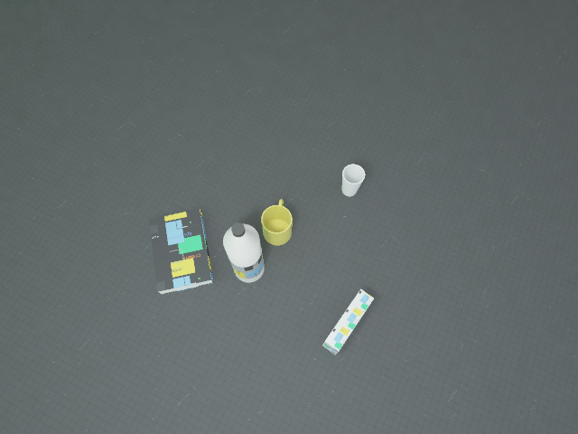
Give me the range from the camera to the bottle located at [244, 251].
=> about 3.4ft
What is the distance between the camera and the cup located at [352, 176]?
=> about 4.4ft
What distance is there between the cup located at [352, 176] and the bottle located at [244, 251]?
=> about 1.6ft
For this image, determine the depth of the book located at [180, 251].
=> about 4.1ft
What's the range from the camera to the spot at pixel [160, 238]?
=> about 4.2ft
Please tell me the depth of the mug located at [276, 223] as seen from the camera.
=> about 4.4ft
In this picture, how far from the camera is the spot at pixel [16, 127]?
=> about 4.8ft
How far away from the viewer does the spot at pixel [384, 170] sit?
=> about 4.6ft
